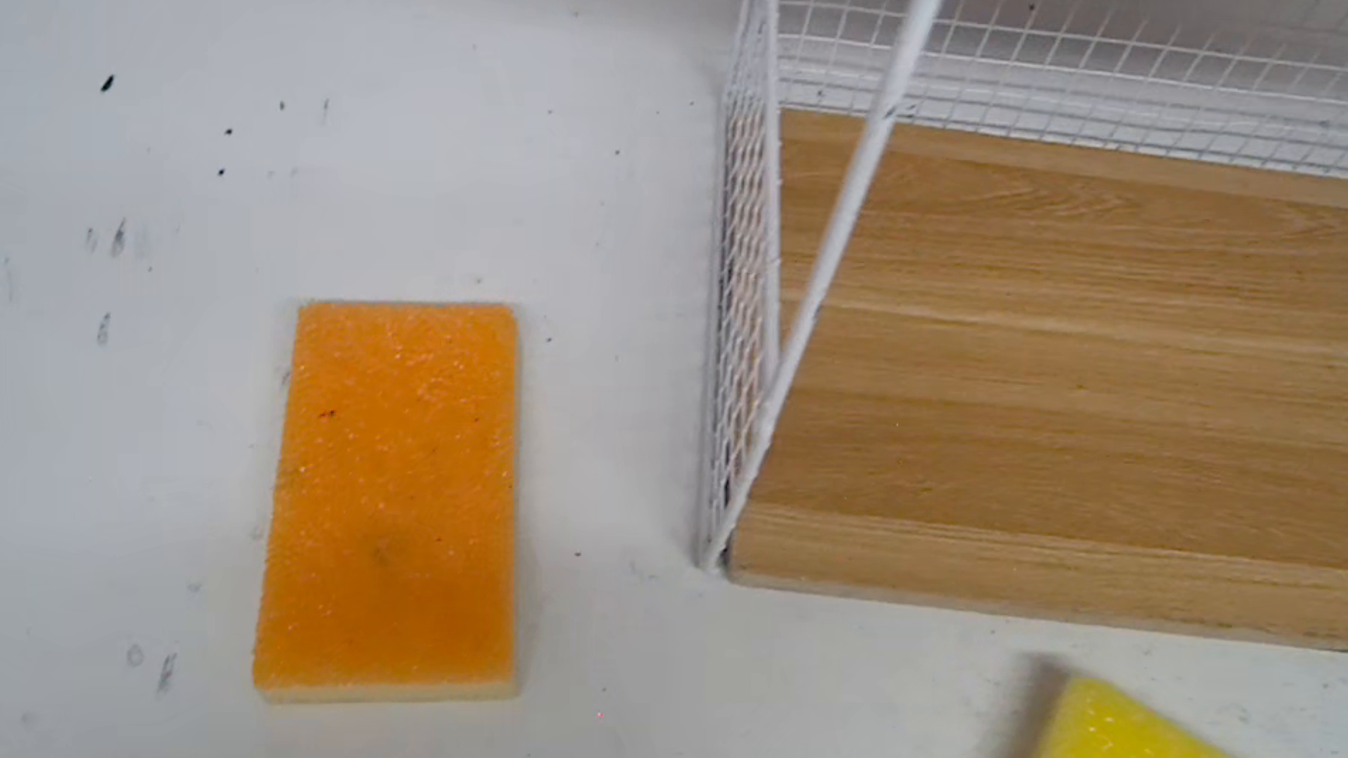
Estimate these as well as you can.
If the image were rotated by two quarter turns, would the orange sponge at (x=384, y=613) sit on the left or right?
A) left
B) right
B
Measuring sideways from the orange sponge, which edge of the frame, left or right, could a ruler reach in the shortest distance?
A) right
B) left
B
